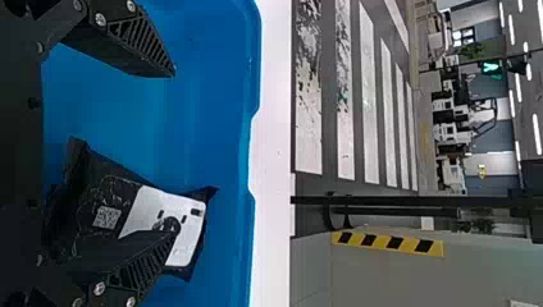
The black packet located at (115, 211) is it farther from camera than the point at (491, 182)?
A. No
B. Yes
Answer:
A.
